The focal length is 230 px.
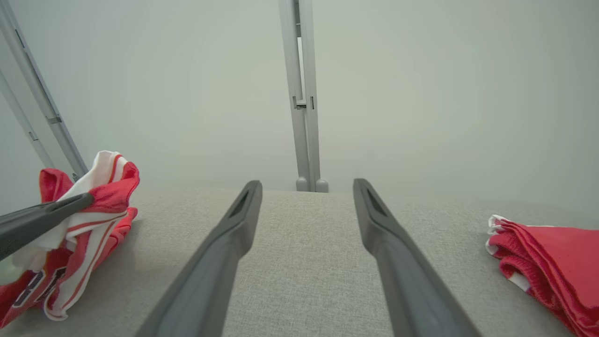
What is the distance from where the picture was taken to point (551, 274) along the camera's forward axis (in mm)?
201

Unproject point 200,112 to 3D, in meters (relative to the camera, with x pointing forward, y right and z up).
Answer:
(0.750, -0.323, 0.181)

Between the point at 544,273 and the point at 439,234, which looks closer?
the point at 544,273

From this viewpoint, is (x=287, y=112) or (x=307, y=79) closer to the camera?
(x=307, y=79)

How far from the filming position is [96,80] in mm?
789

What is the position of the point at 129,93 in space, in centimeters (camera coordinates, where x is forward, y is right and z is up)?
(78.2, -59.0, 25.7)

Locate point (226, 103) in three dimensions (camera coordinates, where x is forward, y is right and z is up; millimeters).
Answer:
(714, -229, 201)

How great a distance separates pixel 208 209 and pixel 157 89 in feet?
1.845

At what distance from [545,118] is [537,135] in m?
0.044

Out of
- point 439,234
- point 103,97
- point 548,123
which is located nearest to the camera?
point 439,234

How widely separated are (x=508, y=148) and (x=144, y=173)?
3.965 ft

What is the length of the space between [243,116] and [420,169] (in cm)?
54.6

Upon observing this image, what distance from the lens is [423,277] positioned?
0.064 m

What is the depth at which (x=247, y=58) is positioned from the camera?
2.098 ft

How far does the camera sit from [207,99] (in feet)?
2.370

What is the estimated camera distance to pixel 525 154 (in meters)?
0.565

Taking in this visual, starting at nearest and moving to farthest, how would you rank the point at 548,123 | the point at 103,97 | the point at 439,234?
the point at 439,234, the point at 548,123, the point at 103,97

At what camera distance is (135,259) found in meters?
0.315

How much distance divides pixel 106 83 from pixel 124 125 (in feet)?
0.501

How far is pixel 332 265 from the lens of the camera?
27.9cm

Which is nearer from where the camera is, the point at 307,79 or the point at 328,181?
the point at 307,79

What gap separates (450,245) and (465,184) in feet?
1.414

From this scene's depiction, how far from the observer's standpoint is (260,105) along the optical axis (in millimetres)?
690
